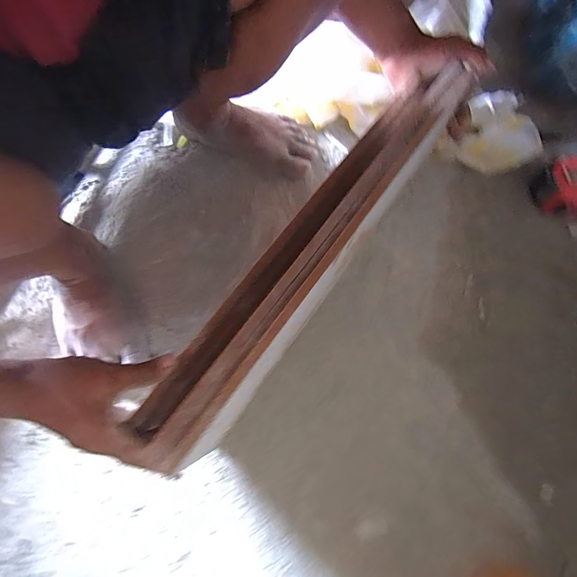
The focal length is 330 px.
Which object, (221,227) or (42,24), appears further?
(221,227)

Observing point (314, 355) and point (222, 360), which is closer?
point (222, 360)

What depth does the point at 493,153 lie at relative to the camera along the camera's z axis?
0.457 metres

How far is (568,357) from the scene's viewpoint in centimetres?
39.1

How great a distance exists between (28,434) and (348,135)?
1.916 feet

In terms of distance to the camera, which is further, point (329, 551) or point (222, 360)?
point (329, 551)

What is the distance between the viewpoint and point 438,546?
1.125ft

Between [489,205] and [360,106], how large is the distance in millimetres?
241

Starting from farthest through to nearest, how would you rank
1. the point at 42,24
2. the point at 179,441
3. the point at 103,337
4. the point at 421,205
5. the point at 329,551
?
1. the point at 421,205
2. the point at 103,337
3. the point at 329,551
4. the point at 179,441
5. the point at 42,24

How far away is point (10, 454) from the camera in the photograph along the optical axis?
1.362 ft

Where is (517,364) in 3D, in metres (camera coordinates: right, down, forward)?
(0.273, 0.088, 0.393)

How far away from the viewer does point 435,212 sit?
1.515ft

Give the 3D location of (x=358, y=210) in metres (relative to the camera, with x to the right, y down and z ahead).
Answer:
(0.067, -0.076, 0.312)

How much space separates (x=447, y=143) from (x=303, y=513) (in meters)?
0.519

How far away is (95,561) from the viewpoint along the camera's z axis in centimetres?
37.5

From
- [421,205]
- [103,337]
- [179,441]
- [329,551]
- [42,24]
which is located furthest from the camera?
[421,205]

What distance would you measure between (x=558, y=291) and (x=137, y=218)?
0.593 metres

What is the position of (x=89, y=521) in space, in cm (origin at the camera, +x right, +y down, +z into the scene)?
(-21.5, 25.1, 38.6)

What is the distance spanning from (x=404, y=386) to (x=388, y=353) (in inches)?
1.66

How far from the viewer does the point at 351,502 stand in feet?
1.207

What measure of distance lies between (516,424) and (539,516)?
86 millimetres

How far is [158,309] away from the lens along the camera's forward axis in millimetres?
448

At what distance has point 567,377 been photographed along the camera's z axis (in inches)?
15.11
